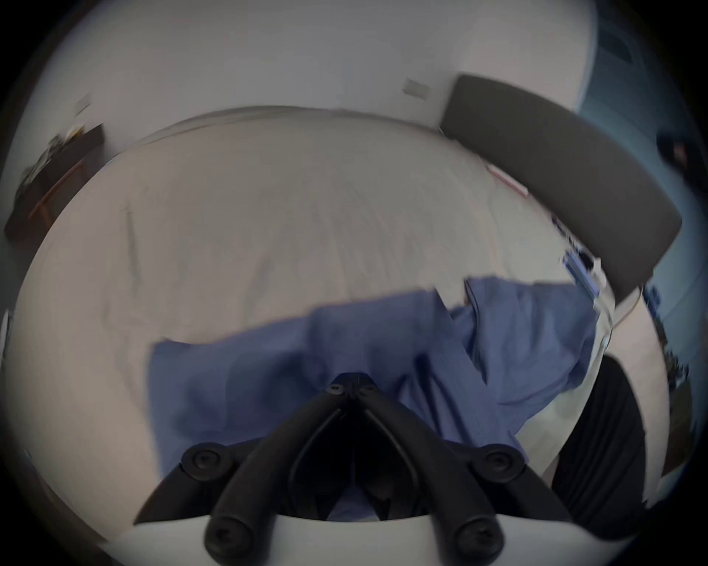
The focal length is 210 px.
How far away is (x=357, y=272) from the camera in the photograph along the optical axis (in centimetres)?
21.0

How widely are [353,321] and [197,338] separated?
132 mm

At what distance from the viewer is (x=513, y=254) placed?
300 millimetres

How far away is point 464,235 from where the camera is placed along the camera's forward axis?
29.6cm

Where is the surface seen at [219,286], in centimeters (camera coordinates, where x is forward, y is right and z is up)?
(17.1, -12.7, -0.3)

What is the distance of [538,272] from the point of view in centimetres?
28.7

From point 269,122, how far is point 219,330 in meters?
0.809

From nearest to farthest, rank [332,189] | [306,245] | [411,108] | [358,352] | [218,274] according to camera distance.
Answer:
1. [358,352]
2. [218,274]
3. [306,245]
4. [332,189]
5. [411,108]

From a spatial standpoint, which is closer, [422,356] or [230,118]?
[422,356]

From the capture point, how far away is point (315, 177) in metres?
0.324

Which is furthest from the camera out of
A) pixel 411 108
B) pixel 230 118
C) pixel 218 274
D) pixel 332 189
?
pixel 411 108

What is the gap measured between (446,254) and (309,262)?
0.571ft

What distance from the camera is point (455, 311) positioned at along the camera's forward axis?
0.653ft

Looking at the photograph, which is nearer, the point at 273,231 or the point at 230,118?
the point at 273,231

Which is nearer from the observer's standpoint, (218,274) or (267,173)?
(218,274)

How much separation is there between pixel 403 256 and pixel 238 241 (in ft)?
0.626

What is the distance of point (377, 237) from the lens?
0.822 ft

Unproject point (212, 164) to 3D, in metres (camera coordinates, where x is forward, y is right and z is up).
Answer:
(0.327, -0.299, 0.252)

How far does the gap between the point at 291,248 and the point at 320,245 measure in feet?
0.102

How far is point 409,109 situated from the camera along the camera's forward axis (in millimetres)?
1027

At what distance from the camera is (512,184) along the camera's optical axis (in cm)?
66.0

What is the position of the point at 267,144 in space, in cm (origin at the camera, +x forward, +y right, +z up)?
(41.8, -21.5, 34.8)

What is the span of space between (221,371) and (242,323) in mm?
47
